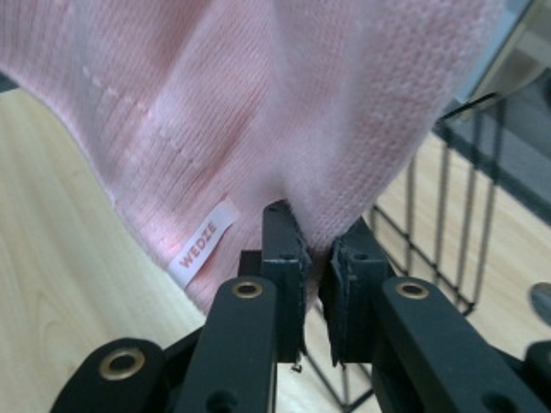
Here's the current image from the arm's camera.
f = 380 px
is the pink fabric @ (x=257, y=95) further away than 86 millimetres from cam
Yes or no?
Answer:
yes
How far off is the small white label @ (x=204, y=238) from whoever took this picture? (Unit: mm) Use a full sentence.
Answer:
Looking through the camera, the small white label @ (x=204, y=238) is about 153 millimetres away.
Which sits further from the lens, point (x=522, y=276) or point (x=236, y=200)? Use a full sentence.
Answer:
Comparing how far point (x=236, y=200) and point (x=522, y=276) are from the camera, the farther is point (x=522, y=276).
What's the camera depth reading for point (x=390, y=252)? (Unit: mm) Use a full sentence.
Answer:
The z-distance from the camera to point (x=390, y=252) is 370 millimetres.
Along the viewing direction, how far away is point (x=550, y=100)? (Unit: mm) Use a full sentence.
Answer:
Point (x=550, y=100) appears at a camera distance of 1578 millimetres.
How far away from the viewer does point (x=114, y=329) sit? (Unit: mm) Use a full sentence.
Answer:
The distance between the lens and point (x=114, y=329) is 303 millimetres.
